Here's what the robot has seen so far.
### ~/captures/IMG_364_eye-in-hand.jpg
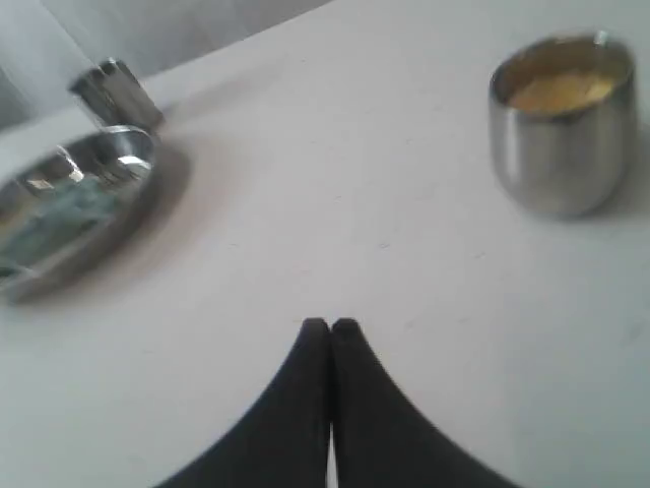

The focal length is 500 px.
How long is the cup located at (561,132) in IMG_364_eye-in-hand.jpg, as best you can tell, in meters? 0.101 m
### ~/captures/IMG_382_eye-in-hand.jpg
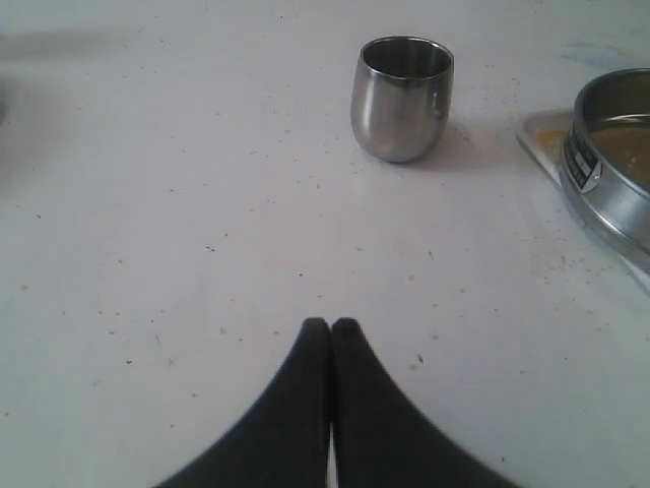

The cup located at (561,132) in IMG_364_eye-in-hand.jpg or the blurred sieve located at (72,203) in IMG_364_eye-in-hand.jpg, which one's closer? The cup
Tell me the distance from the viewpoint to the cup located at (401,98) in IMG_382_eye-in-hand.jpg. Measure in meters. 0.361 m
